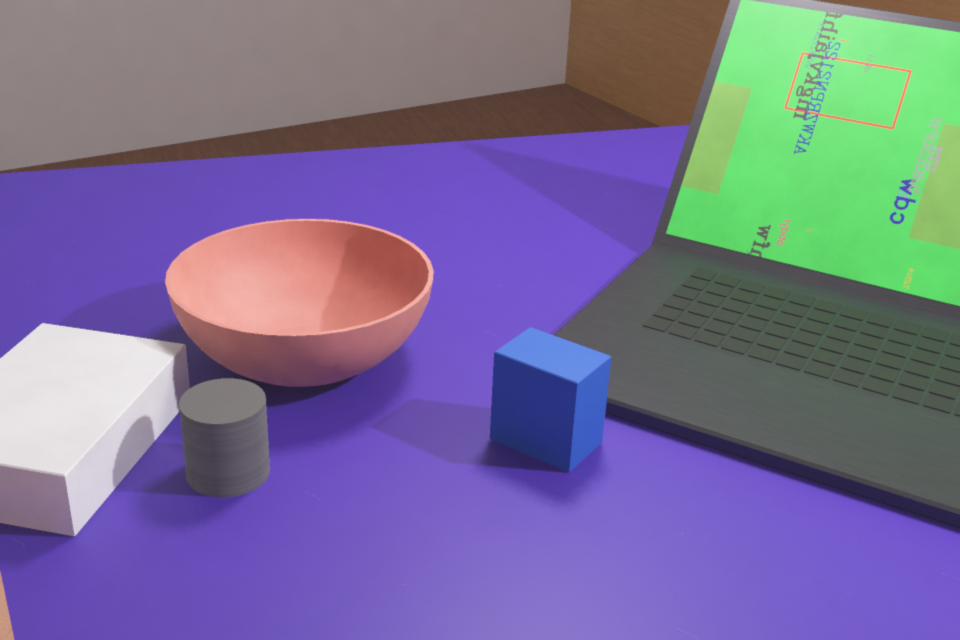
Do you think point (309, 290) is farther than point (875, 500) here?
Yes

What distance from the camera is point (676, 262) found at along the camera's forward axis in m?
0.899

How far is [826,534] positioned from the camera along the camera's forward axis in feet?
2.056

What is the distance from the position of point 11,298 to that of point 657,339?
46.2 centimetres

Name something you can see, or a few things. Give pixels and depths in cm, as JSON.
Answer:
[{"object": "block", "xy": [549, 398], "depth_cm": 65.5}, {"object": "bowl", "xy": [300, 298], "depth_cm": 81.6}]

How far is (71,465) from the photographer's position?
58.9 cm

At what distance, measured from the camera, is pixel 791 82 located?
90.9 centimetres

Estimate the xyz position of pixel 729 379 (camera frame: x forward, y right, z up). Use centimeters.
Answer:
(74.5, 16.1, -3.8)

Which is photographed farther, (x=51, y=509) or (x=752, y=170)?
(x=752, y=170)

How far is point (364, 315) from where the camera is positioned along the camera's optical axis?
0.803m

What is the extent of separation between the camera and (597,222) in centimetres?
99.3

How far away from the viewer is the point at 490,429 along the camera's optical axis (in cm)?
69.1

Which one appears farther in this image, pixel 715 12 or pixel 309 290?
pixel 715 12

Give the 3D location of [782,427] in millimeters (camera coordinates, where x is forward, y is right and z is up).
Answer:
(697, 183, -65)

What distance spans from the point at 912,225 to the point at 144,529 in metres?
0.585

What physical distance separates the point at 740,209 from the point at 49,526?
0.563 m

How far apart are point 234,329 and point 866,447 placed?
379 mm

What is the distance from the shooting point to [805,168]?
893mm
